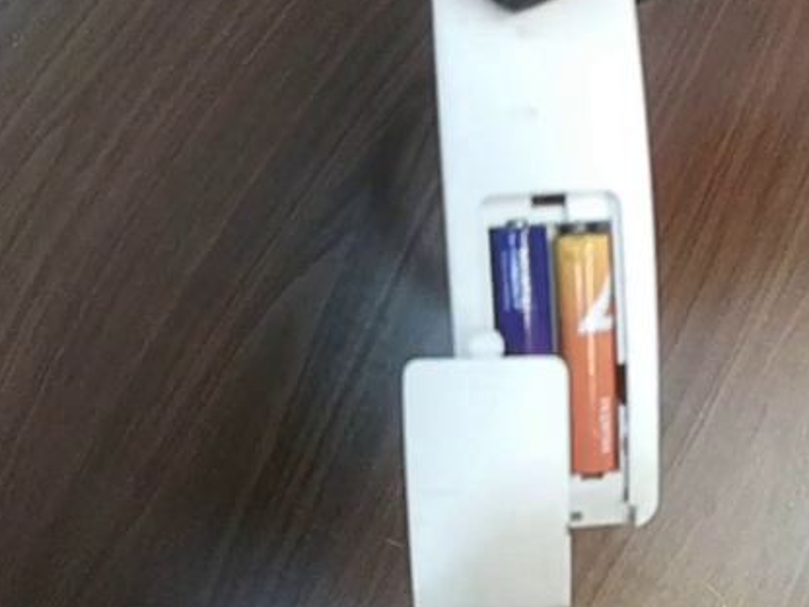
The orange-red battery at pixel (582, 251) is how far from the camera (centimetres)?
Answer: 10.9 cm or so.
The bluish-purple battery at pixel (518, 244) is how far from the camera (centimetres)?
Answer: 10.9 cm or so.
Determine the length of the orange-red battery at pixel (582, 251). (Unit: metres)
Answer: 0.043 m, roughly.
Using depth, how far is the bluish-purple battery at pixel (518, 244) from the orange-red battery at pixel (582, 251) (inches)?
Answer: Estimated: 0.4 in.
